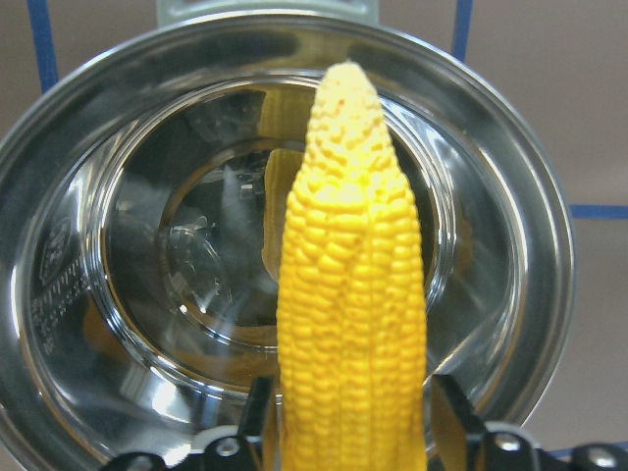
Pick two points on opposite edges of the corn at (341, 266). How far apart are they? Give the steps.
True size: about 4.5 cm
Endpoints: (281, 266), (421, 266)
Apparent size = 421 - 281 = 140 px
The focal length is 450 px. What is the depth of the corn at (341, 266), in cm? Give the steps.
Depth = focal length * true size / apparent size = 450 * 4.5 / 140 = 14.5 cm
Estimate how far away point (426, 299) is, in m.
0.261
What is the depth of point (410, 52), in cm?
14.9
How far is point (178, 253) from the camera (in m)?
0.270
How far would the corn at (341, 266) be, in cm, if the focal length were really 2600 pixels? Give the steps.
Depth = focal length * true size / apparent size = 2600 * 4.5 / 140 = 83.6 cm
